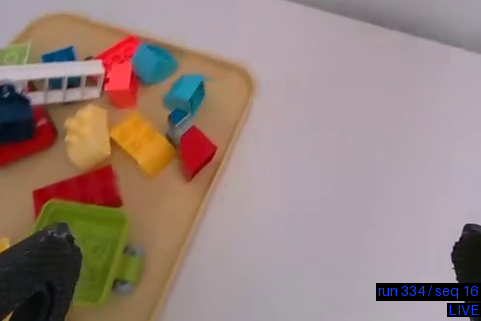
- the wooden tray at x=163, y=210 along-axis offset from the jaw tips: 20 centimetres
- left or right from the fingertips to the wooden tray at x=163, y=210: Left
